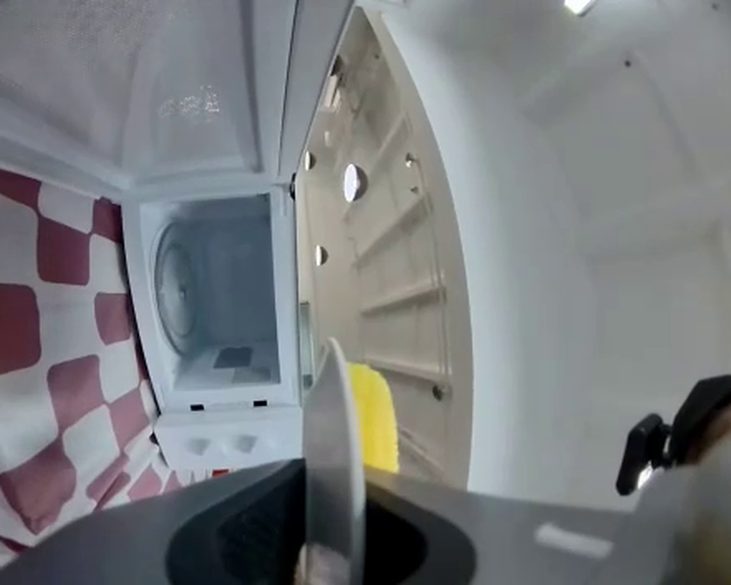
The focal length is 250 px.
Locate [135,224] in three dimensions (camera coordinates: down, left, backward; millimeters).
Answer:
(-104, 289, -239)

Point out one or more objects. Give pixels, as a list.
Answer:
- plate (330, 461)
- corn (375, 420)

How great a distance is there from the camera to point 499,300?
1.675 meters

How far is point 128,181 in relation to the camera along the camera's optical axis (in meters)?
0.192

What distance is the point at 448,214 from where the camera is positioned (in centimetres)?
171.5

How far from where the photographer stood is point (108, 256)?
21.6cm

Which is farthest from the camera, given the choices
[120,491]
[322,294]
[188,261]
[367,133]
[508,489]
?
[322,294]

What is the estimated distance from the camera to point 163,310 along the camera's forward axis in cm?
28.6

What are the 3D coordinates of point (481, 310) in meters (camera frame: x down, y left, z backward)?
(0.100, -0.743, -1.599)

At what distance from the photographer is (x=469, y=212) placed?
1694 mm

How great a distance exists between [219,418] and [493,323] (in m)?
1.694

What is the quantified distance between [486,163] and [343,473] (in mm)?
2305

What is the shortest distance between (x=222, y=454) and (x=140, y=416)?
0.141 metres

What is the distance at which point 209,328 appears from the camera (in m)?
0.495

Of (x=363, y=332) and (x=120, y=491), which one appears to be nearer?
(x=120, y=491)

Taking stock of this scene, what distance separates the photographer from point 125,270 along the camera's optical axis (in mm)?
251

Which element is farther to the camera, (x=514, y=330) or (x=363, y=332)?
(x=363, y=332)

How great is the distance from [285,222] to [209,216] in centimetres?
27.5
